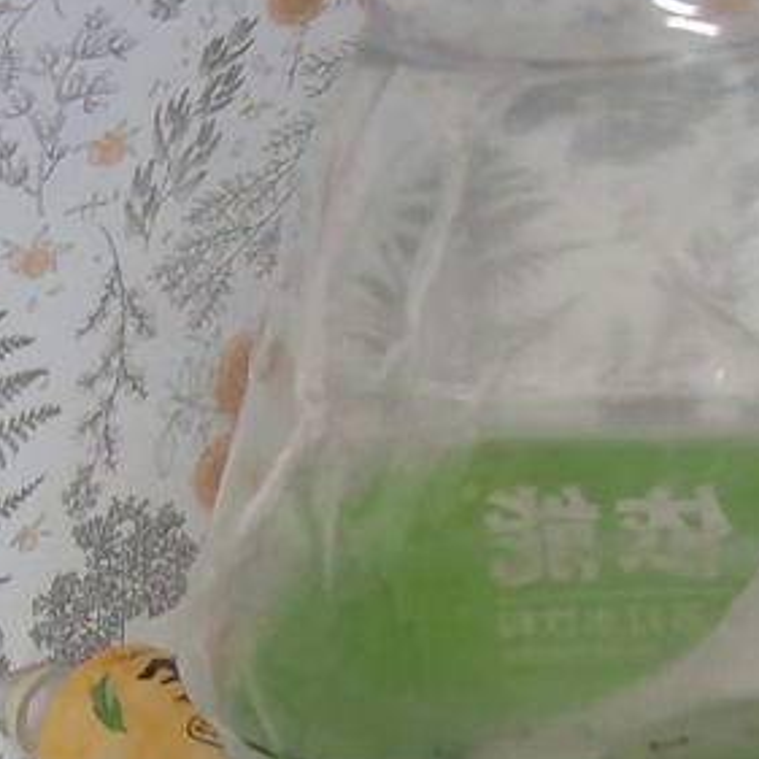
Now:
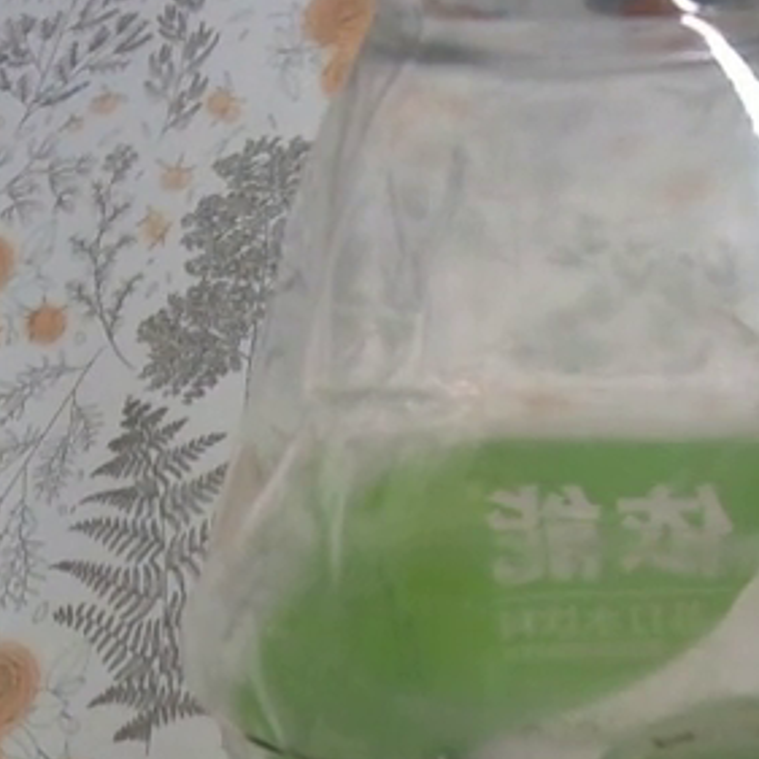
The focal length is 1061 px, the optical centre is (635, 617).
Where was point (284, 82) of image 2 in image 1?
out of view
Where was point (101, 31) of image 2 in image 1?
out of view
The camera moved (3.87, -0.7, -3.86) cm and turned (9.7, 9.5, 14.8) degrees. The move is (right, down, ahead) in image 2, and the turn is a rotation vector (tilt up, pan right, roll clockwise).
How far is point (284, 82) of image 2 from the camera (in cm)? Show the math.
Match in image 1: out of view, so can't triangulate
Depth by eye ≈ 51.7 cm
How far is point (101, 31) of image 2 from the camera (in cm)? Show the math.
Match in image 1: out of view, so can't triangulate
Depth by eye ≈ 54.4 cm
